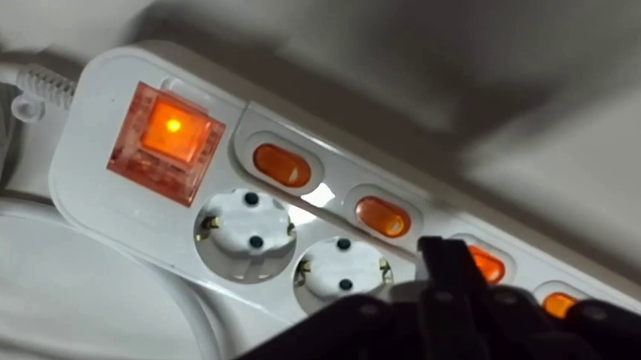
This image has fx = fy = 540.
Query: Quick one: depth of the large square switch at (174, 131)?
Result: About 19.6 centimeters.
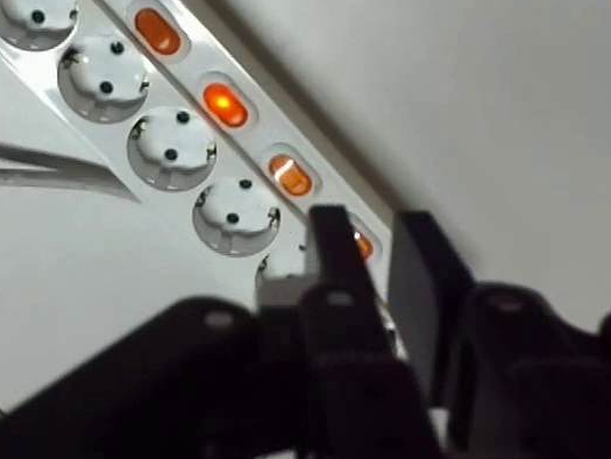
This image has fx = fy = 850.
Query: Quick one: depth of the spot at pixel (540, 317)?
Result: About 13.1 centimeters.
